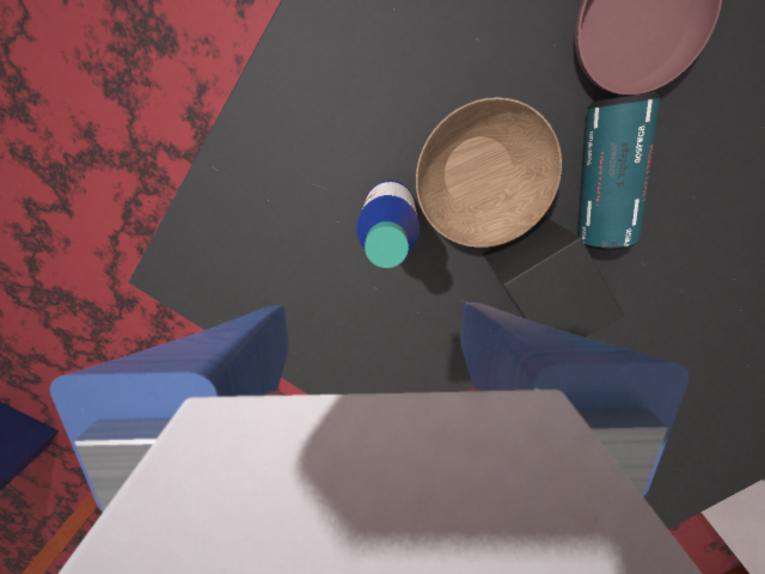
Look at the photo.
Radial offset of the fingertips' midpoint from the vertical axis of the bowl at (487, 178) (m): 0.092
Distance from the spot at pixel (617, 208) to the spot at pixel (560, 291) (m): 0.093
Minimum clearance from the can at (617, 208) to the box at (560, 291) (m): 0.013
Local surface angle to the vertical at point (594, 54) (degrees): 90
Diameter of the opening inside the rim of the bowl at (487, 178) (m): 0.128
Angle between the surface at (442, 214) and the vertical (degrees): 36
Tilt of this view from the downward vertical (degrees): 24
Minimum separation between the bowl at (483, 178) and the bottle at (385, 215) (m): 0.005
